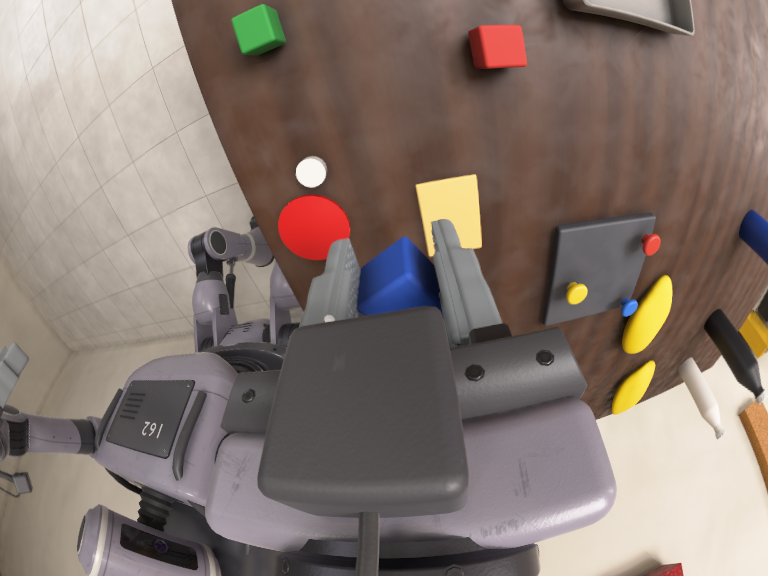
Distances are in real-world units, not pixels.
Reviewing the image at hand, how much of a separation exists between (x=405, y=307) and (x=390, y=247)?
0.109 feet

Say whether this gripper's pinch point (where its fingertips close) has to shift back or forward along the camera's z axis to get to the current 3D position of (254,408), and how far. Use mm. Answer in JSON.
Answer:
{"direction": "back", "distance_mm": 85}

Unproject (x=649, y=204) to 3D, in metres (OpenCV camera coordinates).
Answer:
(0.339, -0.107, 0.268)

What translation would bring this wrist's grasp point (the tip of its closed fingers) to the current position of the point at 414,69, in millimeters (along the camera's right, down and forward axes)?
(20, -162, 47)

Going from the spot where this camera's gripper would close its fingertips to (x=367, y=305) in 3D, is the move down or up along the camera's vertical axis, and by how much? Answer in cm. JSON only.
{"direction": "down", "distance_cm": 2.7}

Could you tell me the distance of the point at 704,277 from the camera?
34.2 cm

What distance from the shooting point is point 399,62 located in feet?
0.656

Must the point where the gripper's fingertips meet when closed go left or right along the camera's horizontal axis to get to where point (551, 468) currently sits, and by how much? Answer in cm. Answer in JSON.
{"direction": "right", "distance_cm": 2.6}

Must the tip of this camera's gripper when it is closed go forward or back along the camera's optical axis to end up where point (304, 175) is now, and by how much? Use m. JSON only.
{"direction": "forward", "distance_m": 0.100}

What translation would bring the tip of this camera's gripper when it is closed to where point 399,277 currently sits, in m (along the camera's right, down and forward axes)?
(0.001, 0.015, -0.029)

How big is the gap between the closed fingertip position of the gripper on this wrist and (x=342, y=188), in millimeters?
148

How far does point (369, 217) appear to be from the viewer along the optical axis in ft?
0.973

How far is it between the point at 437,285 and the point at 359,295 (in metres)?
0.038

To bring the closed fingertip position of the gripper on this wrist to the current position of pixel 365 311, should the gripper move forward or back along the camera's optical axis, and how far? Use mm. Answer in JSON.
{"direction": "back", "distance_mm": 19}

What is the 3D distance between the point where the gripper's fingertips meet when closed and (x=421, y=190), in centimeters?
14.1

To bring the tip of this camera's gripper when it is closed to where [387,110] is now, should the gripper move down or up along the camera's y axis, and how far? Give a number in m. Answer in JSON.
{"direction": "up", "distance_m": 0.133}

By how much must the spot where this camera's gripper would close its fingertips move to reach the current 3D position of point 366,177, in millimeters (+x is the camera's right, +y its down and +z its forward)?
(-22, -84, 112)

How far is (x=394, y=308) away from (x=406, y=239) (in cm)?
3.5

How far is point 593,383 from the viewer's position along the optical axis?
53.8cm

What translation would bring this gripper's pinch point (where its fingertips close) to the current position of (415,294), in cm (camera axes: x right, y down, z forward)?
(0.8, 2.2, -2.6)
